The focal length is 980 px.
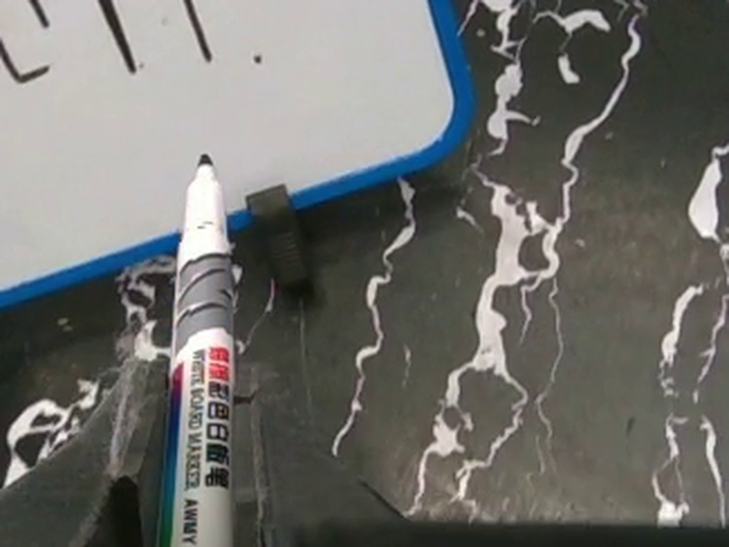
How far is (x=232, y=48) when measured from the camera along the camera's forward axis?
275mm

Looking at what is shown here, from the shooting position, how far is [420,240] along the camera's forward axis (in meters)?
0.321

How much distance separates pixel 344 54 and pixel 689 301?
0.126 meters

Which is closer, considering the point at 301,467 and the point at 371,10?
the point at 301,467

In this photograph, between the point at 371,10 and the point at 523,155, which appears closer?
the point at 371,10

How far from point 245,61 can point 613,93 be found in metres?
0.127

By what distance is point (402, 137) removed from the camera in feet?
0.971

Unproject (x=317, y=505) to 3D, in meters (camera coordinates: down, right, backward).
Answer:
(0.021, -0.005, -0.088)

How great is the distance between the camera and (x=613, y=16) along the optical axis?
342 mm

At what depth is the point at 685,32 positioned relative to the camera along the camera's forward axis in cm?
33.5

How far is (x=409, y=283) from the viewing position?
31.6cm

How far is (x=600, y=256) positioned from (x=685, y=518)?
8.1 cm

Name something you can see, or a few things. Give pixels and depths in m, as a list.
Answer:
- marker (205,314): 0.156 m

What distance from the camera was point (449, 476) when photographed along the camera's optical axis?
291 millimetres

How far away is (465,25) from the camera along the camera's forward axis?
0.350 meters

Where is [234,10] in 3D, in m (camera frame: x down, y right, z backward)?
(-0.074, -0.037, -0.269)

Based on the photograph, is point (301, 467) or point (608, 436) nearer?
point (301, 467)

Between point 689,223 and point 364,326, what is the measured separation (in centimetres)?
10.4
